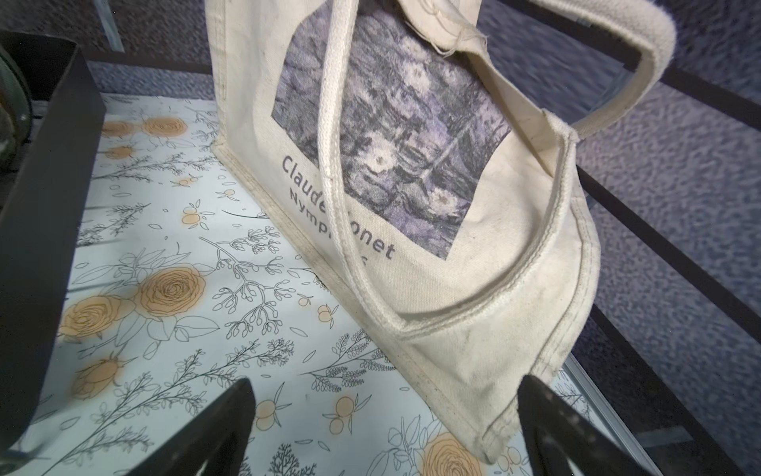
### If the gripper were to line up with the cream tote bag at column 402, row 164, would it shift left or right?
Right

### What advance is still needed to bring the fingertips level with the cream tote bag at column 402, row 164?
5.3 in

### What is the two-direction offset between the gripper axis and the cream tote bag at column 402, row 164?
Right 0.5 in and up 1.8 in

